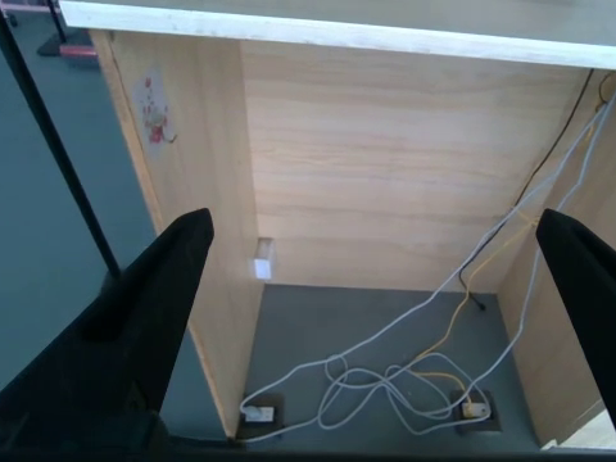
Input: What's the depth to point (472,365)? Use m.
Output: 1.173 meters
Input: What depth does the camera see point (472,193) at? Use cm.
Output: 106.2 centimeters
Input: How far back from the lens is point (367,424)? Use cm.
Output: 108.4 centimeters
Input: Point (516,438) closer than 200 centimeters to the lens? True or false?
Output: true
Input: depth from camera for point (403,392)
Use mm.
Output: 1132 millimeters
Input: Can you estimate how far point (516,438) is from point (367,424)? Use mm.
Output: 380 millimeters
